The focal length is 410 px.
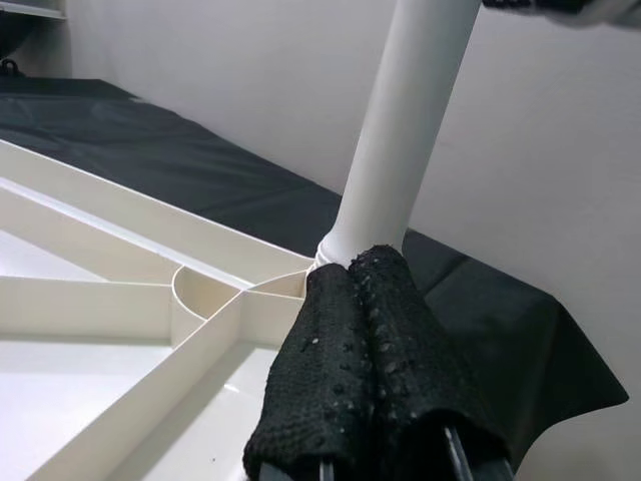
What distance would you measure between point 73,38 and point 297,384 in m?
1.109

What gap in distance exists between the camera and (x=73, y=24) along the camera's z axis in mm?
890

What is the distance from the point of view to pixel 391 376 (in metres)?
0.060

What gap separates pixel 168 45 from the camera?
2.616ft

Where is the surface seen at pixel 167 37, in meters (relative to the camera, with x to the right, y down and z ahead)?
(-0.302, -0.391, 0.794)

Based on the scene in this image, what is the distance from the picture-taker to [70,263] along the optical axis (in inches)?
9.43

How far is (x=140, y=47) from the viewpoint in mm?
854

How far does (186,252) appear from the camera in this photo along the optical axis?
0.800 feet

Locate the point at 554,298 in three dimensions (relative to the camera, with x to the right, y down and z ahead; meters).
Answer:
(0.267, 0.068, 0.472)

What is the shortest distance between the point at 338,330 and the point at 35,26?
1128 millimetres

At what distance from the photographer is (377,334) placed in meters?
0.065

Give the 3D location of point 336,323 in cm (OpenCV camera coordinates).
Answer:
(0.2, 1.4, 6.8)

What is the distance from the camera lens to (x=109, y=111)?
77.7cm

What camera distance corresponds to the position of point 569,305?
1.534ft
